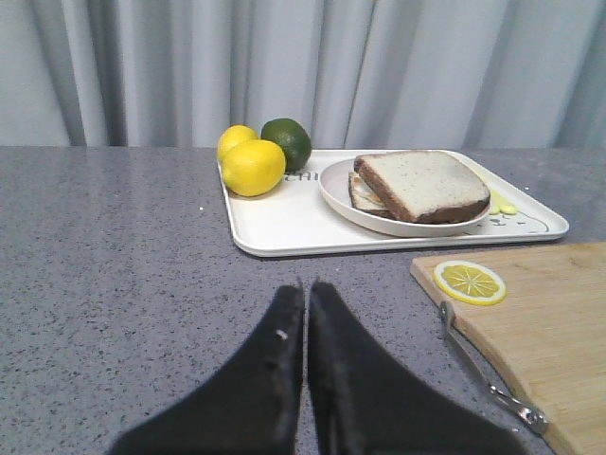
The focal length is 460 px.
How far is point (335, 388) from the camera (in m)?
0.08
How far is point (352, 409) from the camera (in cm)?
6.5
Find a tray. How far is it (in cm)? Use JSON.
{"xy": [284, 223], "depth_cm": 49.2}
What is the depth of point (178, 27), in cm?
64.5
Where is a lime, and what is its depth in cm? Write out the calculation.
Position in the image: (286, 142)
Endpoints: (272, 120), (305, 164)
Apparent size = sqrt((305 - 272)**2 + (164 - 120)**2) = 55 px
Physical size ~ 7.2 cm
Depth = focal length * physical size / apparent size = 460 * 7.2 / 55 = 60.2 cm
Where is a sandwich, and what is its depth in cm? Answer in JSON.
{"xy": [417, 187], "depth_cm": 49.3}
